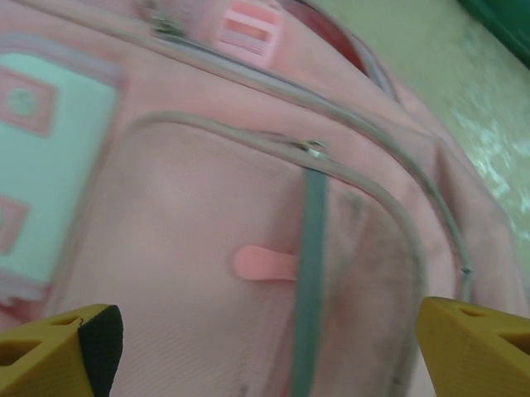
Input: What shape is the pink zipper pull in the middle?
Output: It is a narrow, elongated tab with a rounded end.
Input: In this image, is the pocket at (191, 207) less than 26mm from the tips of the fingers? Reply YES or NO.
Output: NO
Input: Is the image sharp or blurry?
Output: Somewhat blurry
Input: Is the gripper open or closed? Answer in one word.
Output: Open
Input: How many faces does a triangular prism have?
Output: Five faces
